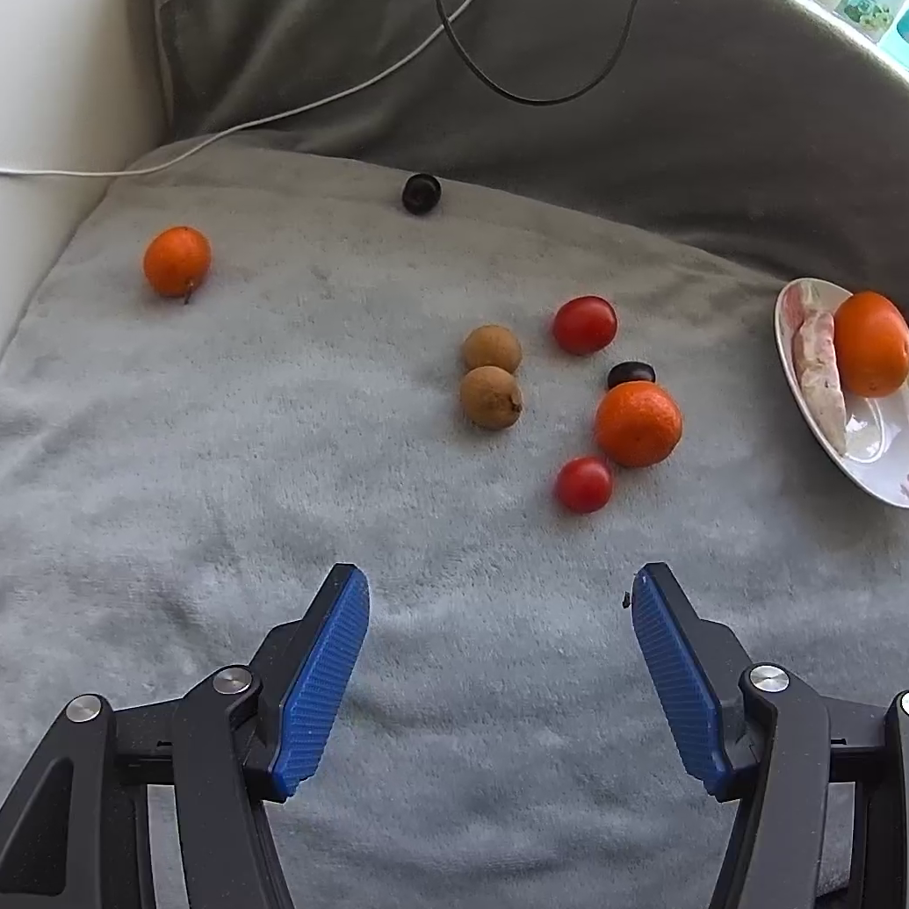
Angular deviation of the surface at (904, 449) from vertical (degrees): 59°
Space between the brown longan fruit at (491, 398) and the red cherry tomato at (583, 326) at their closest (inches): 1.8 inches
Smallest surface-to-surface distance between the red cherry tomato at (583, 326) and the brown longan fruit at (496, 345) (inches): 1.0 inches
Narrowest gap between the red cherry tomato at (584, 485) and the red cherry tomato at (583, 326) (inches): 2.6 inches
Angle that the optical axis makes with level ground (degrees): 64°
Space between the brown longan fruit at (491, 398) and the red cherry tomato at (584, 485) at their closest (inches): 1.2 inches
